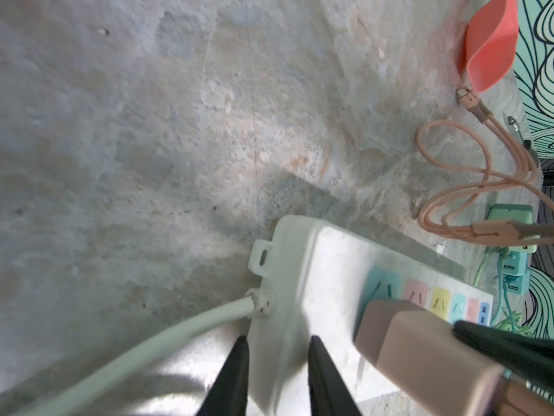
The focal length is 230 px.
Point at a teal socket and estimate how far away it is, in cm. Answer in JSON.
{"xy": [382, 284], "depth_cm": 12.4}
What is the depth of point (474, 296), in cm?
22.2
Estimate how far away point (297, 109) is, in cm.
12.3
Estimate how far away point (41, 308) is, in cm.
7.1
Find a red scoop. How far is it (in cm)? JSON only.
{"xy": [489, 47], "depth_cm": 23.2}
